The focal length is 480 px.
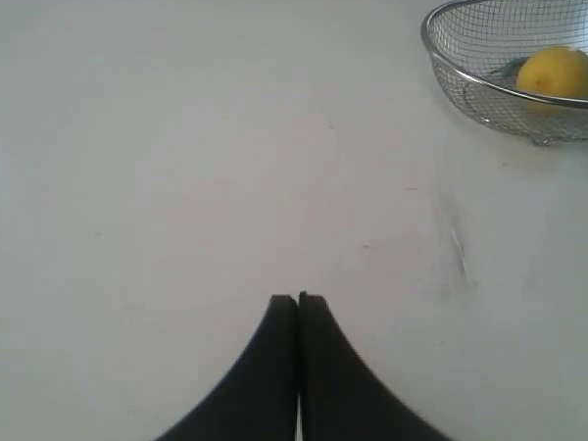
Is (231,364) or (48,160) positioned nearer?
(231,364)

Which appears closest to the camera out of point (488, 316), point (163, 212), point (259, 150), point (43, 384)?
point (43, 384)

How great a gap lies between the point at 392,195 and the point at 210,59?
0.27 meters

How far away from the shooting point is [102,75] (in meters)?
0.47

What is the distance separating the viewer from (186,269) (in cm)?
29.0

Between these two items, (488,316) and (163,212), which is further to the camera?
(163,212)

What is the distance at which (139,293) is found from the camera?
0.907 ft

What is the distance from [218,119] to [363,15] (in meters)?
0.29

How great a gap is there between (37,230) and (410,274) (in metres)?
0.23

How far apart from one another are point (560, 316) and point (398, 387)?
0.352 ft

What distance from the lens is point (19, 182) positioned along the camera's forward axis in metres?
0.34

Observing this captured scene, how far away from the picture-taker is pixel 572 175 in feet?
1.21

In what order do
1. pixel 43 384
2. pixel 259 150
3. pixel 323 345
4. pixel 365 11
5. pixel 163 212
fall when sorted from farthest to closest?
pixel 365 11 > pixel 259 150 > pixel 163 212 > pixel 43 384 > pixel 323 345

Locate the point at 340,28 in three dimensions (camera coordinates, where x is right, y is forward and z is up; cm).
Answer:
(5.5, 56.2, 22.5)

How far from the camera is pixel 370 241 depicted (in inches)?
12.35

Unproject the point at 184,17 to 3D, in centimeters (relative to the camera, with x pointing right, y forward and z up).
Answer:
(-13.2, 57.9, 24.6)

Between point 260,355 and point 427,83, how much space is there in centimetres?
43.5

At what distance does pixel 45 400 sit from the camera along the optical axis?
0.23 m

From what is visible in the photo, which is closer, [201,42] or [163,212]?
[163,212]

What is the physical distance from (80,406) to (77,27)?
0.46 meters

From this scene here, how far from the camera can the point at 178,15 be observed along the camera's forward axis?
0.58 metres

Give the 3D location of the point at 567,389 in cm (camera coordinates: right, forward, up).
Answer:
(13.5, 24.4, -8.3)

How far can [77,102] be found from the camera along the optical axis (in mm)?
427
